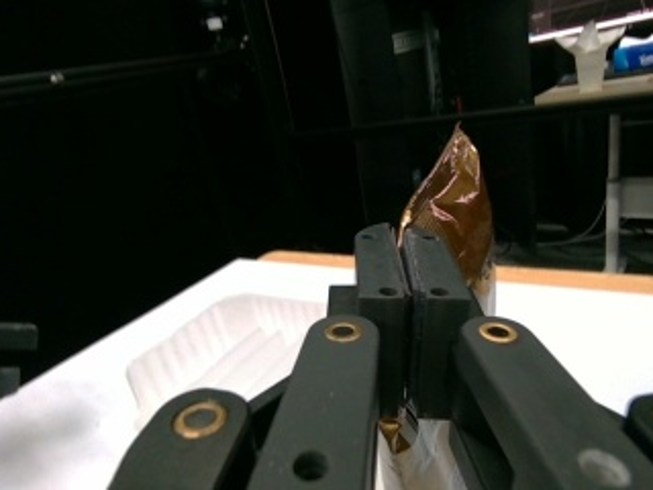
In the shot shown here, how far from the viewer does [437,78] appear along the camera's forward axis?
200.2 cm

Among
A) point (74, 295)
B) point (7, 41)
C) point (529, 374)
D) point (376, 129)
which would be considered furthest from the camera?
point (376, 129)

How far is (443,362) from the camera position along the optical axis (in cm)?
7.9

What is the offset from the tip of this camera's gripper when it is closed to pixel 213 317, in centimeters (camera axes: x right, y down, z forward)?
(-11.9, 6.0, 30.4)

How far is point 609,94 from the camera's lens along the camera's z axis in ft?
3.148

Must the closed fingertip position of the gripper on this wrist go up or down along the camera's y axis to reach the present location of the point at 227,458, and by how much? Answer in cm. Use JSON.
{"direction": "down", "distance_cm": 1.7}

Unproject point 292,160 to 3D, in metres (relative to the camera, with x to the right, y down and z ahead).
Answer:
(-0.121, -0.315, 1.666)

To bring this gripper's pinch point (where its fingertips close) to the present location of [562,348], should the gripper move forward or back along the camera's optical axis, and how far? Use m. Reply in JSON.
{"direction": "forward", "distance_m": 0.277}

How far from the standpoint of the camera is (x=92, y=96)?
1214 millimetres

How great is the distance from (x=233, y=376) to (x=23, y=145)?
3.314ft

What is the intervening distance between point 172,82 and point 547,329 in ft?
4.308

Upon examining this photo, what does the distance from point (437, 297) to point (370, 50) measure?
1.638m

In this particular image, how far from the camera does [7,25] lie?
1065 mm

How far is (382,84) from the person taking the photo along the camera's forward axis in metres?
1.594

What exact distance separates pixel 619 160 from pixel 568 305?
1.252 metres

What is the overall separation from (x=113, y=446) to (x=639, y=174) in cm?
198.6

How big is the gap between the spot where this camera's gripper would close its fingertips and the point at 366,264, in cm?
2.2

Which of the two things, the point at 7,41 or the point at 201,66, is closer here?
the point at 7,41

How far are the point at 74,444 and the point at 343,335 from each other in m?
0.468

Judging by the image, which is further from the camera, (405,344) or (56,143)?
(56,143)

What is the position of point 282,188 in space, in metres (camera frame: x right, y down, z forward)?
(-0.163, -0.214, 1.706)

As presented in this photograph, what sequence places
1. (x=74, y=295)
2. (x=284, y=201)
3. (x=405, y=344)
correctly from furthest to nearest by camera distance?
(x=284, y=201), (x=74, y=295), (x=405, y=344)

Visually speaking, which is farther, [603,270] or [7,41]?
[603,270]

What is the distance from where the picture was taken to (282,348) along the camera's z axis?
0.426m

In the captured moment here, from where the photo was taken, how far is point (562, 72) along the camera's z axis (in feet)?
5.900

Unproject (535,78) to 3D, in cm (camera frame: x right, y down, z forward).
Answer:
(89.3, -71.0, 182.5)

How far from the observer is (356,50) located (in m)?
1.543
